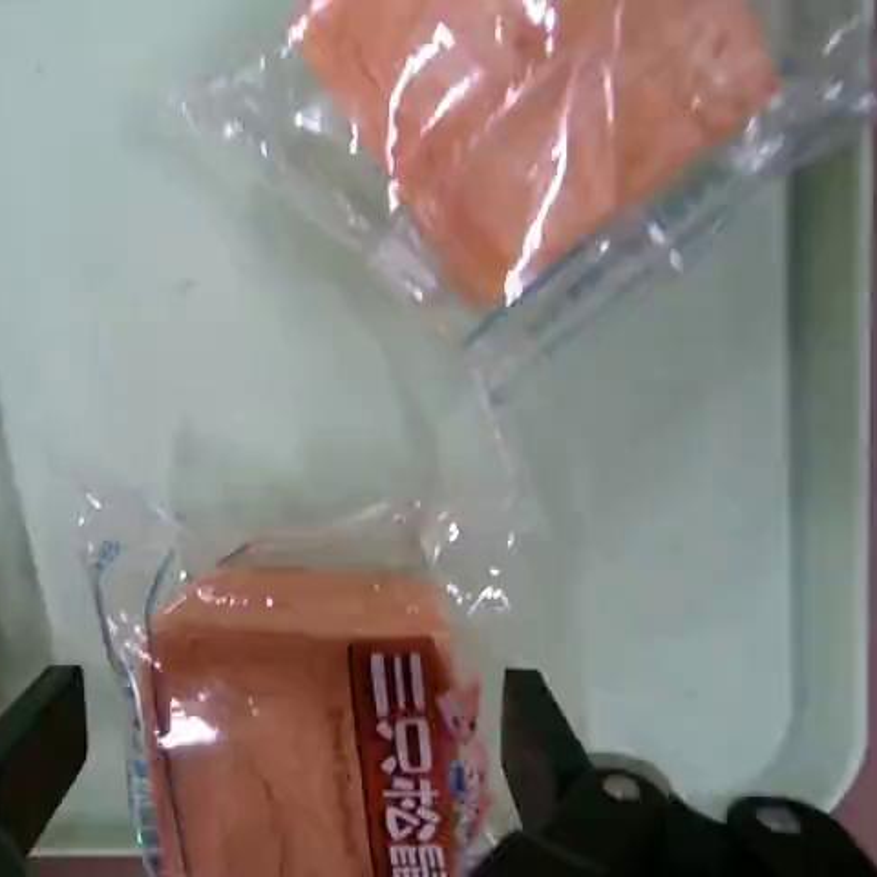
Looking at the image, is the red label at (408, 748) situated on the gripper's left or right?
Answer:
From what I can see, right.
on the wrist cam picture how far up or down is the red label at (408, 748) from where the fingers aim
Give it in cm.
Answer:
Go 1.3 cm down.
